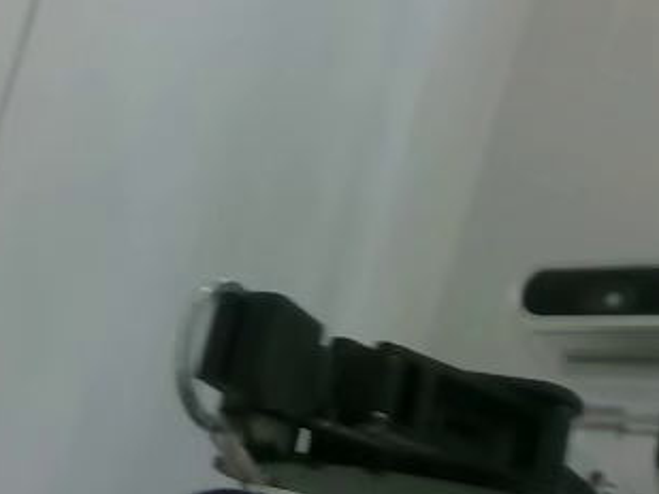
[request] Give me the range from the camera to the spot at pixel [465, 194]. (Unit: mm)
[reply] about 1437 millimeters
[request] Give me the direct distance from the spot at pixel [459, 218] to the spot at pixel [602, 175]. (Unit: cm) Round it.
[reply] about 16 centimeters
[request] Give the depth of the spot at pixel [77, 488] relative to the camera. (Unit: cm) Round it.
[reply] about 79 centimeters
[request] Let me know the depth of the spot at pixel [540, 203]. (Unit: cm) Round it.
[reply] about 146 centimeters
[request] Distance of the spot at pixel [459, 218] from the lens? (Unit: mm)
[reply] about 1438 millimeters
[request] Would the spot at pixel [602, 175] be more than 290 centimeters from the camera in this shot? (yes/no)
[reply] no
